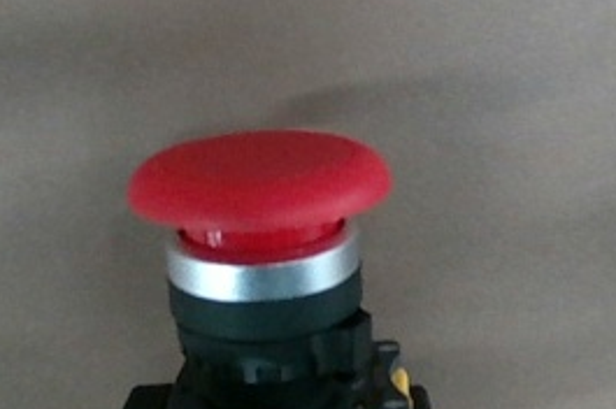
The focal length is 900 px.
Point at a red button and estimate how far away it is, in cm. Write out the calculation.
Pixel: (256, 196)
Endpoints: (129, 196), (384, 196)
Size in the image = 384 - 129 = 255 px
Physical size ≈ 3.8 cm
Depth = focal length * physical size / size in the image = 900 * 3.8 / 255 = 13.4 cm
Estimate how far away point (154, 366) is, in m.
0.174
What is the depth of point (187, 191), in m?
0.129
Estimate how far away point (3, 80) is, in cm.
16.1
